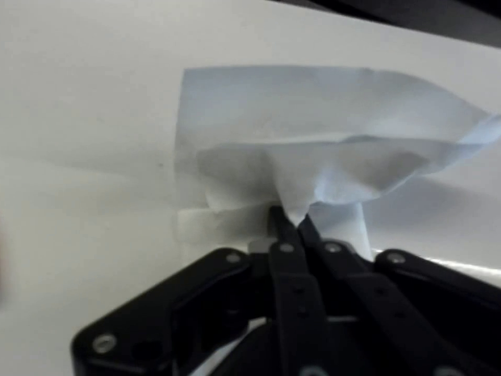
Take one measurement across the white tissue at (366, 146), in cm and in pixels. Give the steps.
Actual size ≈ 14.1 cm
Endpoints: (176, 156), (496, 140)
Apparent size = √((496 - 176)² + (156 - 140)²) = 320 px
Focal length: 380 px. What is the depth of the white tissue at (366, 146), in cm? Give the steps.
Distance = focal length · actual size / apparent size = 380 · 14.1 / 320 = 16.7 cm
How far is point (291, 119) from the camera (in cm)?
15.5
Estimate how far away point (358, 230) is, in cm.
17.7
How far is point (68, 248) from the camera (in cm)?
16.9
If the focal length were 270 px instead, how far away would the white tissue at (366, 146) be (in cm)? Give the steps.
Distance = focal length · actual size / apparent size = 270 · 14.1 / 320 = 11.9 cm
